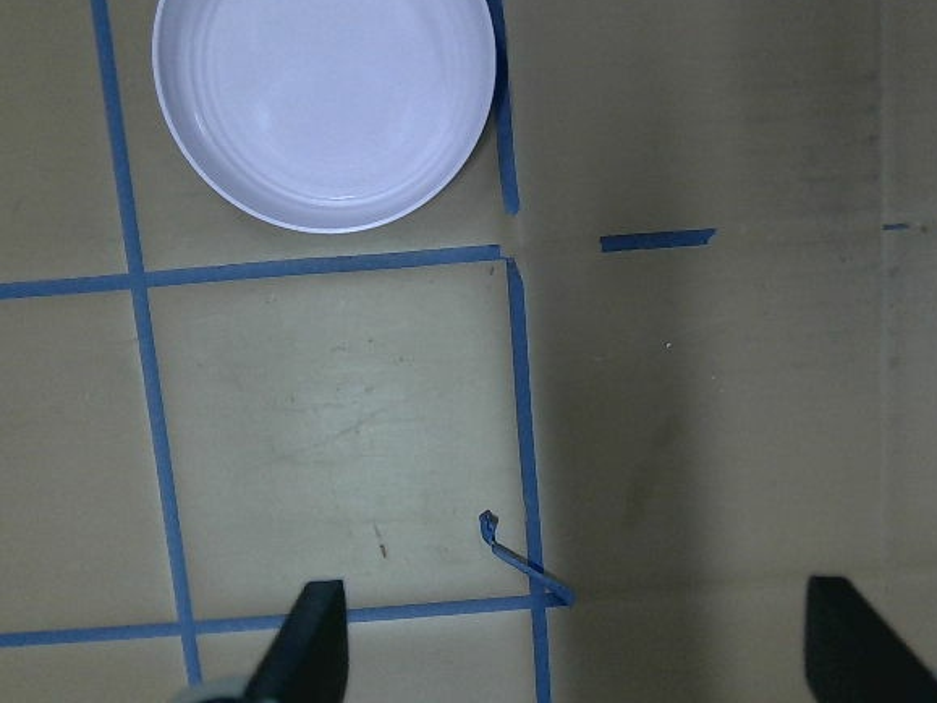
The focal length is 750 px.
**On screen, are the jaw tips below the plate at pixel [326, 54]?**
Yes

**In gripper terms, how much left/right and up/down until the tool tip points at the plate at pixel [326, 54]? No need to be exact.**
Left: 131 millimetres; up: 185 millimetres

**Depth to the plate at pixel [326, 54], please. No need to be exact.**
453 millimetres

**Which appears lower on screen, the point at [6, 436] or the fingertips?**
The fingertips

